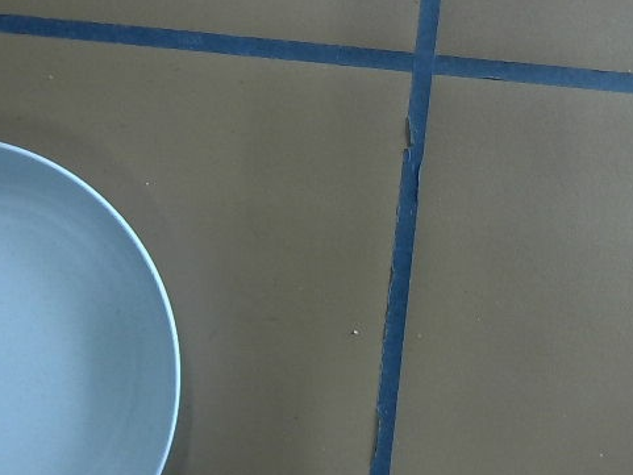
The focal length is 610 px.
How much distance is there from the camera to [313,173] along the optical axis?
0.309 m

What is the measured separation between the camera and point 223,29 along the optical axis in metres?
0.310

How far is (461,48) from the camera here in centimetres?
30.1

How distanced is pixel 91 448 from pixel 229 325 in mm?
90

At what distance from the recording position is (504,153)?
0.302m

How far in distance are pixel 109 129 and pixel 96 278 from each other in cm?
7.6

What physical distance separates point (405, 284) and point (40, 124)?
0.206 m

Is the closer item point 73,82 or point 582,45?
point 582,45

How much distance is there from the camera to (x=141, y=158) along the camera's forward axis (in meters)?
0.316

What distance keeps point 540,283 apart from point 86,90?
252mm

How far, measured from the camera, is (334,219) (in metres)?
0.309

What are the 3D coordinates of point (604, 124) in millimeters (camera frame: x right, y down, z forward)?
(145, -57, 297)

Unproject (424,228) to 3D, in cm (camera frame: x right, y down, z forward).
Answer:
(5.5, -0.5, 30.6)

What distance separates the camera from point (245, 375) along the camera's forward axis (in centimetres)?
31.6

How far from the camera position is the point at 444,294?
1.006ft

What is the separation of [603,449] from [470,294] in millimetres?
102

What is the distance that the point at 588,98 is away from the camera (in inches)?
11.70

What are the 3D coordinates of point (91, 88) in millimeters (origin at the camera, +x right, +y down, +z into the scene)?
(-116, -77, 316)

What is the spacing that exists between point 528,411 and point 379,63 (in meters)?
0.191
